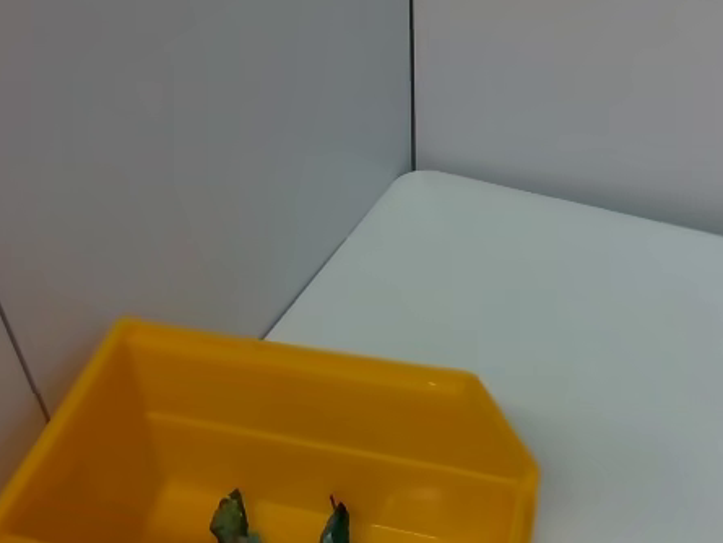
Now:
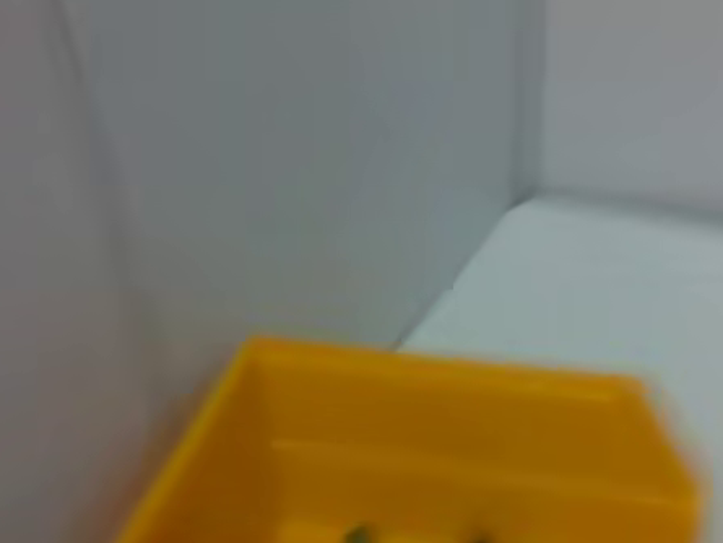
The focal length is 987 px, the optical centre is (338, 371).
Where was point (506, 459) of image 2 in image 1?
[364, 438]
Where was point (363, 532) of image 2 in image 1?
[234, 499]
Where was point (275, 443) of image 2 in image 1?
[152, 415]
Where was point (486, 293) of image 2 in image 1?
[376, 260]
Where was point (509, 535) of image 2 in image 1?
[370, 504]
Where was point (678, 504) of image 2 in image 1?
[515, 483]
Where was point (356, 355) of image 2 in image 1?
[224, 339]
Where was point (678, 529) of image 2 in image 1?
[513, 506]
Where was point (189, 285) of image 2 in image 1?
[60, 272]
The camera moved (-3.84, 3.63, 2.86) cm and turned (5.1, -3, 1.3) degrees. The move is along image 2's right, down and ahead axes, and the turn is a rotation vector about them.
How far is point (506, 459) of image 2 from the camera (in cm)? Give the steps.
In image 1: (364, 438)
Lens distortion: small
With the camera's turn undone = (364, 438) rotated by (-5.1, 3, -1.3) degrees = (419, 526)
Disparity in x = 419 - 506 = -87 px
Pixels from centre = 419 - 338 = 81 px
Depth = (focal length * move right - pixels from centre * move ahead) / disparity = (987 * (-3.84) - 81 * 2.86) / (-87) = (-3790.08 - 231.66) / (-87) = -4021.74 / (-87) = 46.2 cm
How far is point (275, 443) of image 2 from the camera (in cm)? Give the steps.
In image 1: (152, 415)
Lens distortion: small
With the camera's turn undone = (152, 415) rotated by (-5.1, 3, -1.3) degrees = (206, 507)
Disparity in x = 206 - 275 = -69 px
Pixels from centre = 206 - 338 = -132 px
Depth = (focal length * move right - pixels from centre * move ahead) / disparity = (987 * (-3.84) - (-132) * 2.86) / (-69) = (-3790.08 - (-377.52)) / (-69) = -3412.56 / (-69) = 49.5 cm
